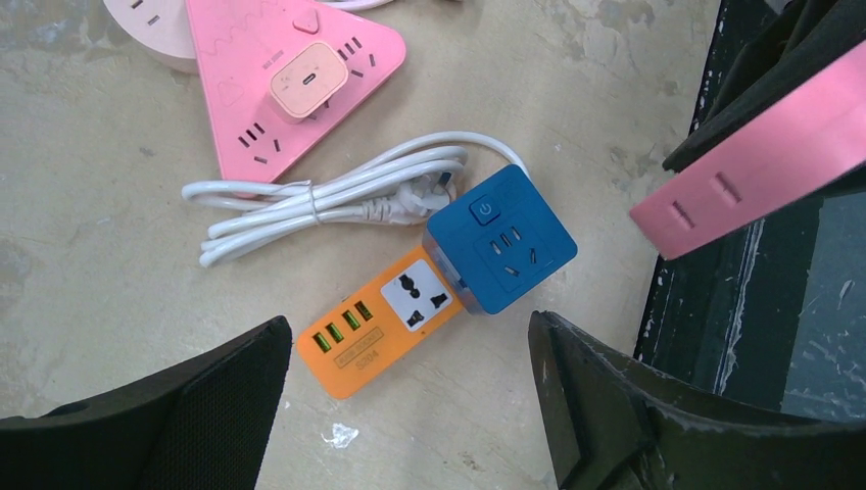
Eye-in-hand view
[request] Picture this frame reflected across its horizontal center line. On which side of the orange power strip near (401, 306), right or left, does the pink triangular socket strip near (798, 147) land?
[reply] Right.
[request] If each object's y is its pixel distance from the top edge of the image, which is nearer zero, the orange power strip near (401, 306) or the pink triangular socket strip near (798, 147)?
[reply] The pink triangular socket strip.
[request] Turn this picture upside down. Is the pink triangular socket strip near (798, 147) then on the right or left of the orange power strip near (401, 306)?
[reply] Left.
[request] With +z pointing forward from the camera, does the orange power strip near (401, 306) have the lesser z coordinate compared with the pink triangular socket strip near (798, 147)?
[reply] No.
